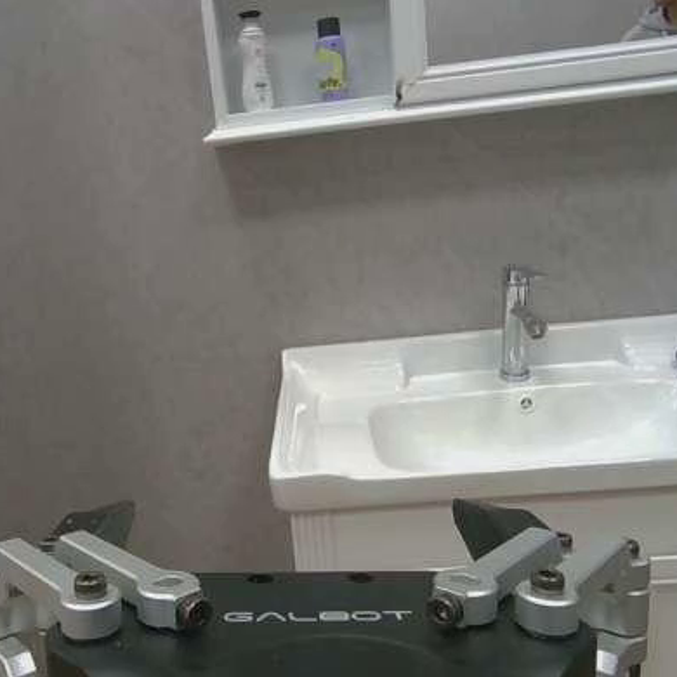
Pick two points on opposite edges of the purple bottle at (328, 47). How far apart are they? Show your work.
True span ~ 11.8 cm
Endpoints: (326, 17), (334, 99)
Apparent span = sqrt((334 - 326)**2 + (99 - 17)**2) = 82 px
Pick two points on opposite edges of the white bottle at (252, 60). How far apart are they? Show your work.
True span ~ 14.6 cm
Endpoints: (247, 11), (258, 109)
Apparent span = sqrt((258 - 247)**2 + (109 - 11)**2) = 99 px
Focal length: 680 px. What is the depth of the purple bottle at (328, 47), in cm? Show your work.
Distance from the camera = focal length * true span / apparent span = 680 * 11.8 / 82 = 97.9 cm
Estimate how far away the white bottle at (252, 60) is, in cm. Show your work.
Distance from the camera = focal length * true span / apparent span = 680 * 14.6 / 99 = 100.3 cm
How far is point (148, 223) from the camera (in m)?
1.197
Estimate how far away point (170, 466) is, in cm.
132.2
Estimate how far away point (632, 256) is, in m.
1.153
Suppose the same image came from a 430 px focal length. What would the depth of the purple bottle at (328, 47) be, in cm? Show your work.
Distance from the camera = focal length * true span / apparent span = 430 * 11.8 / 82 = 61.9 cm
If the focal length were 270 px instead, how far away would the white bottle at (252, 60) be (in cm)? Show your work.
Distance from the camera = focal length * true span / apparent span = 270 * 14.6 / 99 = 39.8 cm
